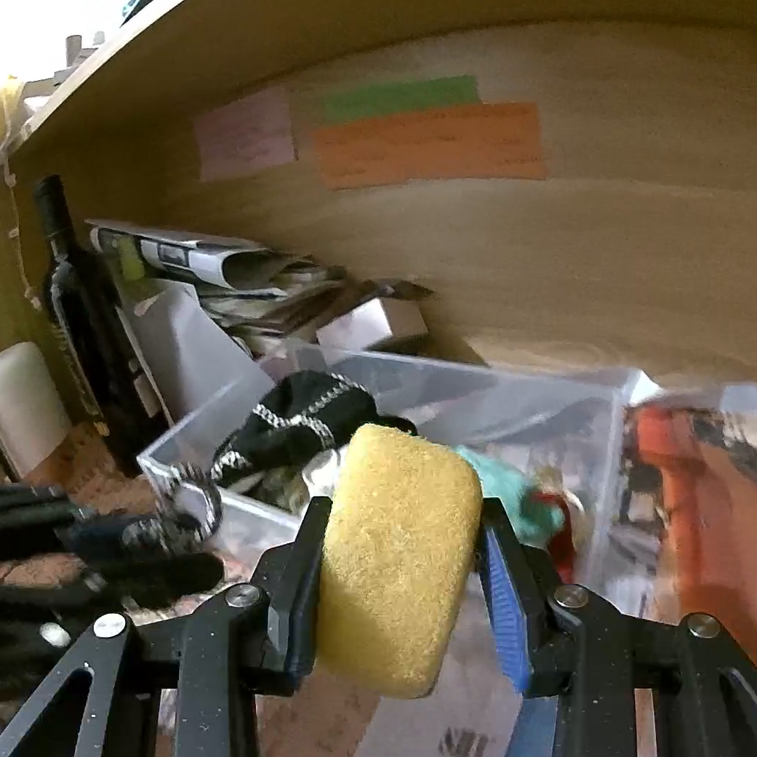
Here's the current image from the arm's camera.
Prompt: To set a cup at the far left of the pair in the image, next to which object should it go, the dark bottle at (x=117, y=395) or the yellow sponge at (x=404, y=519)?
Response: the dark bottle

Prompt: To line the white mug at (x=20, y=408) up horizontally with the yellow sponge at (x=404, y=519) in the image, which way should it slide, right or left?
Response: right

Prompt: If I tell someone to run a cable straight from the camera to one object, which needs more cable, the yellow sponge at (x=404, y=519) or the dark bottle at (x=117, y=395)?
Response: the dark bottle

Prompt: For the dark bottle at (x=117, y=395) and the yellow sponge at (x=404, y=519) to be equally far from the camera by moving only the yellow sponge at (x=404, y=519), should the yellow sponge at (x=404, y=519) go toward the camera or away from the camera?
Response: away from the camera

